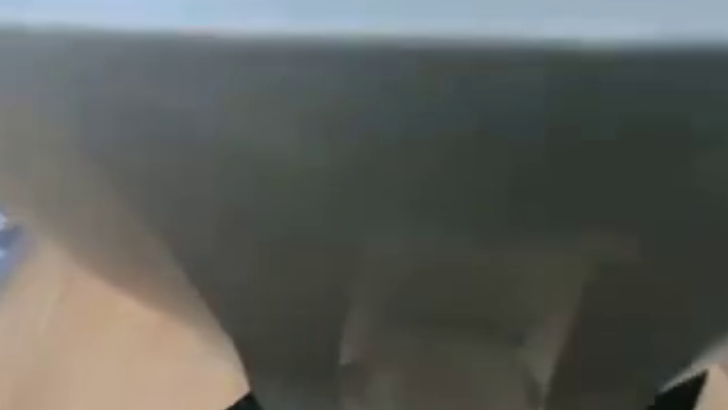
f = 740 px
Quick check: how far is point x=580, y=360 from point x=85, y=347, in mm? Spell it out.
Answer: Two hundred ninety-one millimetres.
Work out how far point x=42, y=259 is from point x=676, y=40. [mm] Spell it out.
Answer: Three hundred seventy-six millimetres.
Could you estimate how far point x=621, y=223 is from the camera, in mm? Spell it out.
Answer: Fifty-one millimetres.
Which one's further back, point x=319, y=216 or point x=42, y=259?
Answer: Point x=42, y=259.
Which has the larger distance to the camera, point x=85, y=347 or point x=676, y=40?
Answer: Point x=85, y=347.
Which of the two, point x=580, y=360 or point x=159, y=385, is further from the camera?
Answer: Point x=159, y=385.
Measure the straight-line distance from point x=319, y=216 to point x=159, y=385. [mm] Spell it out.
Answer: Two hundred sixty-four millimetres.
